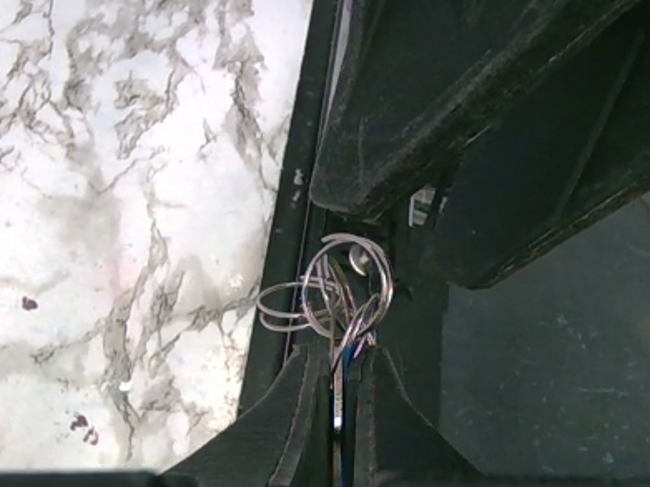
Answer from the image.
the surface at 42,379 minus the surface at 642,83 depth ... 27.6 centimetres
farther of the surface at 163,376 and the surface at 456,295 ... the surface at 456,295
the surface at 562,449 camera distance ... 52.0 centimetres
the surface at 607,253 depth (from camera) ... 63.7 centimetres
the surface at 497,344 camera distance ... 53.7 centimetres
